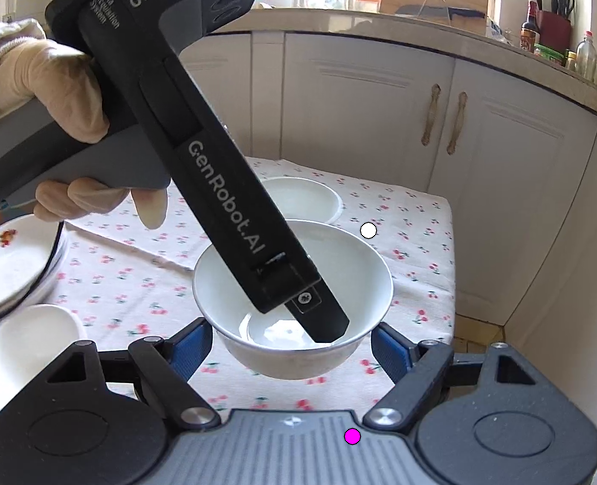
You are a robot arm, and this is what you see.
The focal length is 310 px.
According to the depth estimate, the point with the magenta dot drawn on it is 1.9 inches from the camera.
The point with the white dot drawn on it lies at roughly 14.6 inches from the camera.
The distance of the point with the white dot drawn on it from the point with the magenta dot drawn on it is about 13.1 inches.
